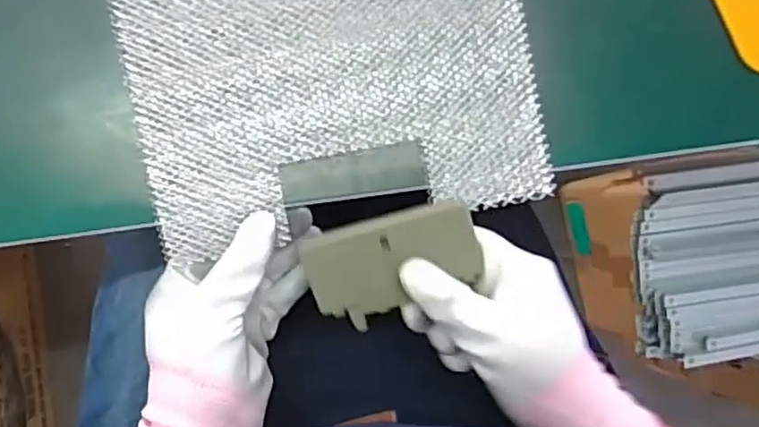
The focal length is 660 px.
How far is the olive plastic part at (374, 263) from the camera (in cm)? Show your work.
Opposite edges: (309, 288), (476, 236)
Actual span ≈ 8.8 cm
Span in the image = √((476 − 309)² + (288 − 236)²) = 175 px
Depth = focal length × actual span ÷ span in the image = 660 × 8.8 ÷ 175 = 33.2 cm
